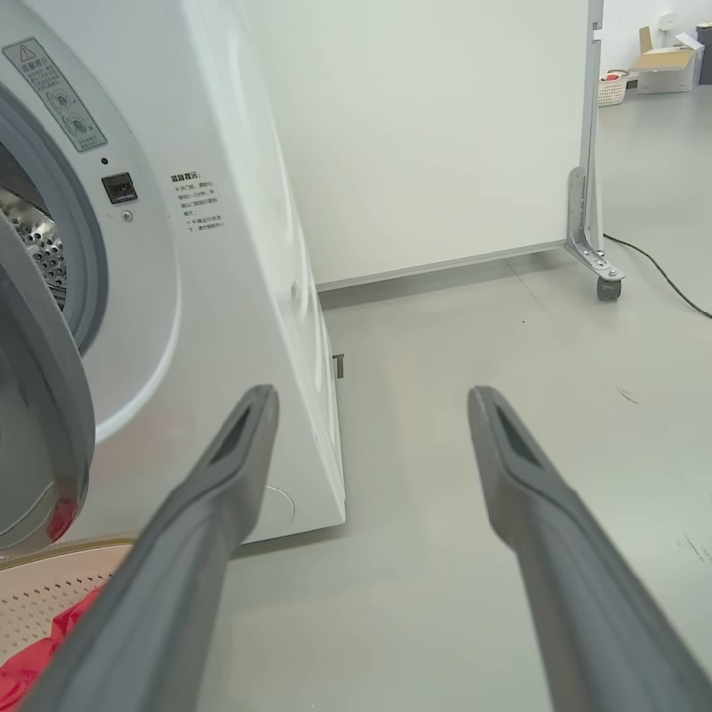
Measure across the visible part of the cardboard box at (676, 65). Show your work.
True size ≈ 30.3 cm
Edges: (638, 59), (700, 69)
Size in pixels = √((700 − 638)² + (69 − 59)²) = 63 px
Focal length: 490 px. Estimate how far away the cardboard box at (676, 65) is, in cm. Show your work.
Distance from the camera = focal length × true size ÷ size in pixels = 490 × 30.3 ÷ 63 = 235.7 cm
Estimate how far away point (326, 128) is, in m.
0.86
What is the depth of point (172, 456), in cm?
48.2
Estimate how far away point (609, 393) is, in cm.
72.0
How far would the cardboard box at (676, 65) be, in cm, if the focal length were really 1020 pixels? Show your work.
Distance from the camera = focal length × true size ÷ size in pixels = 1020 × 30.3 ÷ 63 = 490.6 cm
